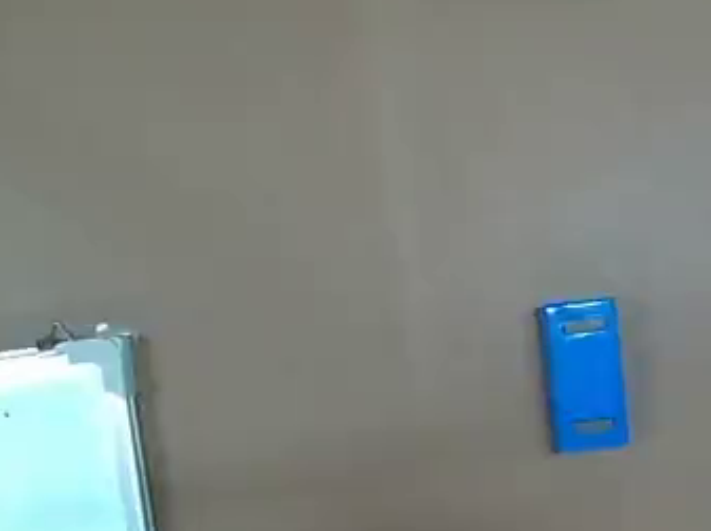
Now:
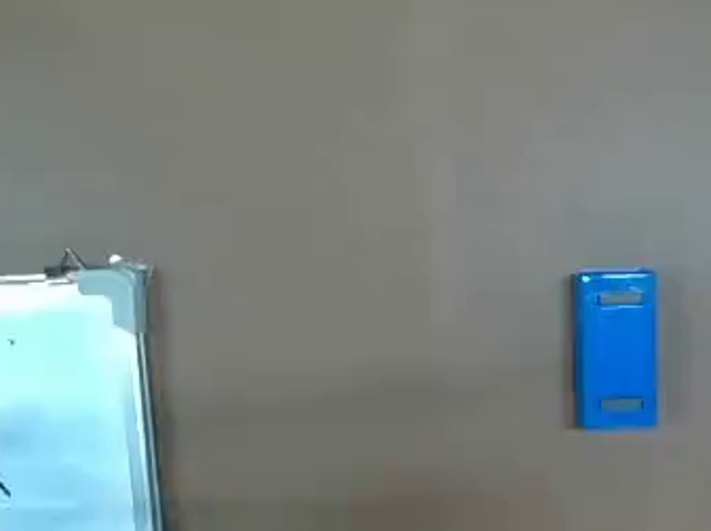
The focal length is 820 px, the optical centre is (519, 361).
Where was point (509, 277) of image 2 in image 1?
[478, 315]
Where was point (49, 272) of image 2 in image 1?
[40, 345]
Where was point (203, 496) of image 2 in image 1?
out of view
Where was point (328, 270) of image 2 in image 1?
[305, 323]
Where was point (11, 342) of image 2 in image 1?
[5, 415]
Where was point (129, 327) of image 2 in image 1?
[119, 392]
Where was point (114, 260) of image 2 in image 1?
[101, 328]
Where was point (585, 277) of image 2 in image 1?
[550, 308]
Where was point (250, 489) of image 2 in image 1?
out of view
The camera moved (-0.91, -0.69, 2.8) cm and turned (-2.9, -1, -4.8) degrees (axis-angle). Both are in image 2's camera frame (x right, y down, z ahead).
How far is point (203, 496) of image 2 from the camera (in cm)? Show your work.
Same point in image 1: out of view, so can't triangulate
Depth by eye ≈ 60.0 cm
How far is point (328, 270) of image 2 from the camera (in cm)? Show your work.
Same point in image 1: (305, 323)
Lens distortion: small
Corrected for the turn = (305, 323) rotated by (2.9, 1, 4.8) degrees = (325, 264)
Parallax in y = 264 - 270 = -6 px, too small to triangulate
Depth by eye ≈ 58.3 cm
